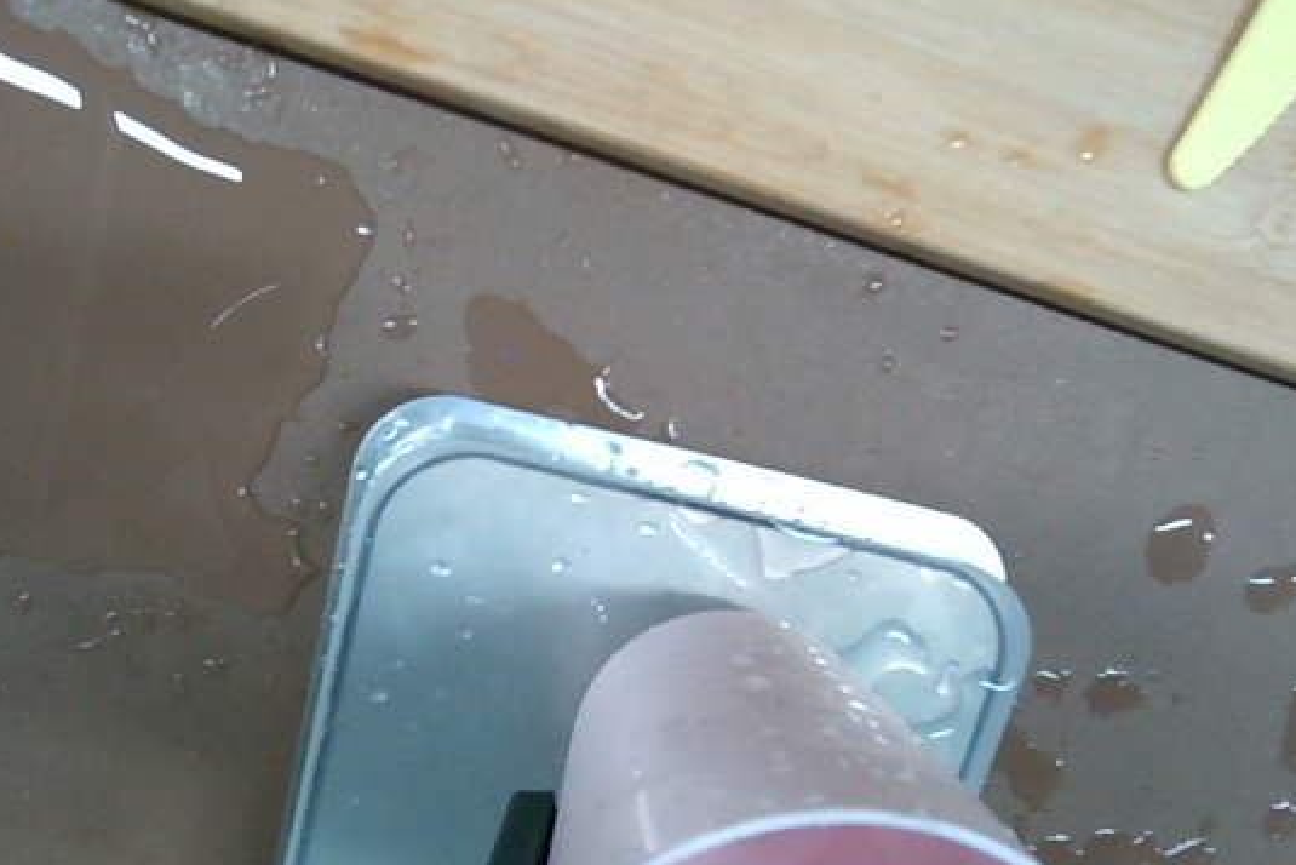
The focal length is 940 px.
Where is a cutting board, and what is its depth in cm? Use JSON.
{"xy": [975, 105], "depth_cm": 19.5}
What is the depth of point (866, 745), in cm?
13.3
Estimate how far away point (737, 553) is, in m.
0.19
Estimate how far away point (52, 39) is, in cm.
19.0
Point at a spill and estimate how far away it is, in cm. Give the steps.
Pixel: (1178, 548)
Endpoints: (1144, 551), (1215, 537)
Span in pixels = sqrt((1215 - 1144)^2 + (551 - 537)^2) = 72 px
Physical span: about 1.9 cm
Depth = focal length * physical span / span in pixels = 940 * 1.9 / 72 = 24.8 cm
